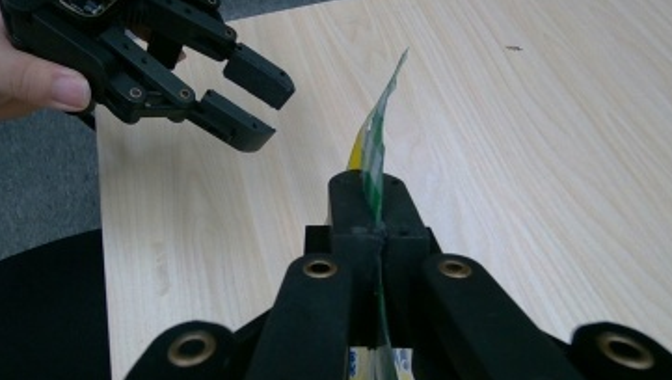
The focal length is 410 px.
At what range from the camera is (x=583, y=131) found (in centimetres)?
34.2

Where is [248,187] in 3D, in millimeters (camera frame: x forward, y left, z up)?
(308, 67, 2)

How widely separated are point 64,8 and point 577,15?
0.441 m

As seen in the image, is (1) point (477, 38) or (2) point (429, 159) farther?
(1) point (477, 38)

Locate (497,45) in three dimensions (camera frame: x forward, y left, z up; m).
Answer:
(0.382, -0.153, 0.137)

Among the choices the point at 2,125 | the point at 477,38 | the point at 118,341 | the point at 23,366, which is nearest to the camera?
the point at 118,341

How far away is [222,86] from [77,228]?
2.569 feet

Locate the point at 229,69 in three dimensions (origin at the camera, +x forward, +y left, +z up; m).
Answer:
(0.229, 0.061, 0.069)

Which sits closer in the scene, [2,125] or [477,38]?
[477,38]

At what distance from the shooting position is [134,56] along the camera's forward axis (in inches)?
7.15

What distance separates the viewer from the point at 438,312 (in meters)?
0.065

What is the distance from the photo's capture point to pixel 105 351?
324mm

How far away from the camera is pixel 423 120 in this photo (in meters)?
0.341

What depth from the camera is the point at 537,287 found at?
283mm

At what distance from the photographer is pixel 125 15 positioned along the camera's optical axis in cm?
20.1

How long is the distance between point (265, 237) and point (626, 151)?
0.300 m

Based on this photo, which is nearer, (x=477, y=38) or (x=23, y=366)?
(x=23, y=366)

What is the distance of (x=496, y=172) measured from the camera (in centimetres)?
32.2

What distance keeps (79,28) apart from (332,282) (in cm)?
17.6

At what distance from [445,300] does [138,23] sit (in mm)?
220

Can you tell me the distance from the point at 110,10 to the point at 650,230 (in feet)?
1.245

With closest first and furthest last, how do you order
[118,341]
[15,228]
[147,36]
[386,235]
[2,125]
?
[386,235], [147,36], [118,341], [15,228], [2,125]

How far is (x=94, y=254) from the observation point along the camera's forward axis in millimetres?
365
